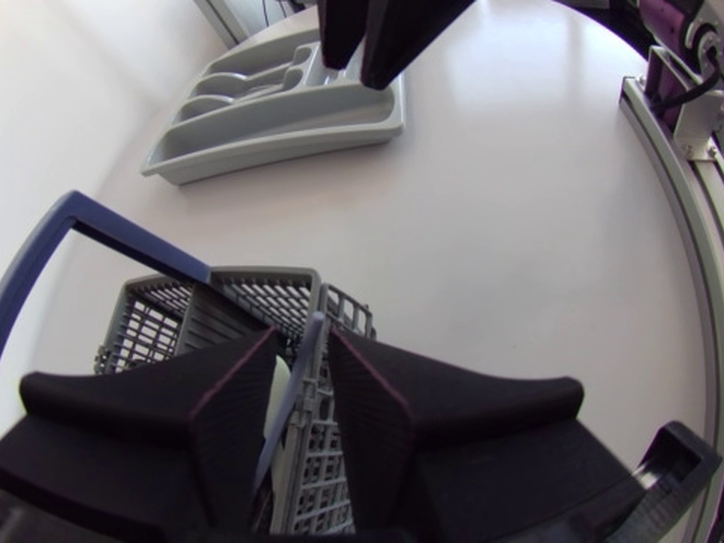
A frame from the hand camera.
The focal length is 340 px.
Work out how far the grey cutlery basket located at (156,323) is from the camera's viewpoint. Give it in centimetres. Approximately 20.7 centimetres
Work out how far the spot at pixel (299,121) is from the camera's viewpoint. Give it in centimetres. Approximately 39.5 centimetres
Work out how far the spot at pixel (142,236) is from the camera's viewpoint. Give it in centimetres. Approximately 12.6 centimetres
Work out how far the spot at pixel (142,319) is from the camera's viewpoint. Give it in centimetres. Approximately 20.0 centimetres
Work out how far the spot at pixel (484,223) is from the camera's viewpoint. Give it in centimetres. Approximately 26.6 centimetres
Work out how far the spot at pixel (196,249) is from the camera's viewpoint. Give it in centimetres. Approximately 35.7 centimetres
